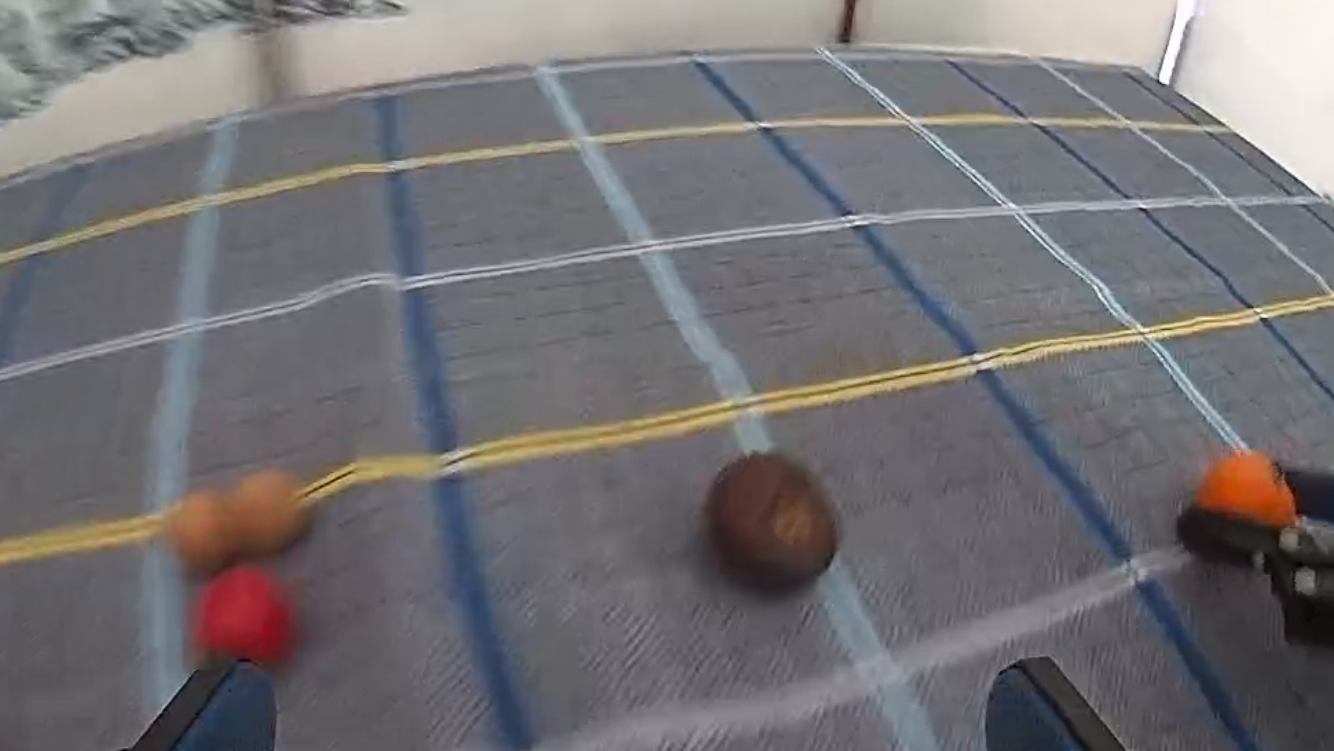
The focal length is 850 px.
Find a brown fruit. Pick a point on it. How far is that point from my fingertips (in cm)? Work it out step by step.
Where the fingertips would meet: at (625, 632), depth ≈ 13.1 cm
Brown fruit: at (770, 513), depth ≈ 23.3 cm
Forward = object depth − fingertip depth = 23.3 − 13.1 = 10.2 cm
Right of the fingertips ≈ 4.0 cm
Down from the fingertips ≈ -0.6 cm
Distance = √(forward² + right² + down²) = √(10.2² + 4.0² + (-0.6)²) = 11.0 cm
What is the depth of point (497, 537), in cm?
25.6
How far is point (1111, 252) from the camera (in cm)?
39.2
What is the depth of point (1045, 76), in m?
0.582
